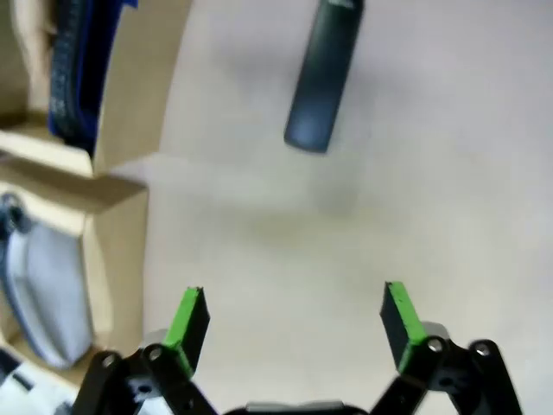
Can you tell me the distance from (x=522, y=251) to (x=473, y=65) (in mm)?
175

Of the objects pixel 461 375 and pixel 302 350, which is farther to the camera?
pixel 302 350

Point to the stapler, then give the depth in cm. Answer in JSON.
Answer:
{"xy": [320, 79], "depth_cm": 17.3}

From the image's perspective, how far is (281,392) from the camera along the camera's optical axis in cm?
32.2

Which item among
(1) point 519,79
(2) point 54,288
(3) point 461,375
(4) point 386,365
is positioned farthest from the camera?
(4) point 386,365

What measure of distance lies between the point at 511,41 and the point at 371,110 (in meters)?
0.147

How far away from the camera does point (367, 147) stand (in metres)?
0.228

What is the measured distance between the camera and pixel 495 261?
238mm

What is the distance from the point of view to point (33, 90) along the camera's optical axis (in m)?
0.249

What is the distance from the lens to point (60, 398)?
1.422 feet

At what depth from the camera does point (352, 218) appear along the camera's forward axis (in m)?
0.247

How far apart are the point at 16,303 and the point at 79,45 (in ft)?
0.799

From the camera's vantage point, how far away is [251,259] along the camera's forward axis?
271 mm

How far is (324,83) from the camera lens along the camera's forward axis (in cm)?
17.4

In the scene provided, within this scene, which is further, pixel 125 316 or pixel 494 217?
pixel 125 316

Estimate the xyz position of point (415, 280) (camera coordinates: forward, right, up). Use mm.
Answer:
(255, 122, -58)

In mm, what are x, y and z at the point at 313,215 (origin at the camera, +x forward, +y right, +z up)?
(251, 29, -1)

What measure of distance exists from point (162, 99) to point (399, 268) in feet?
0.795
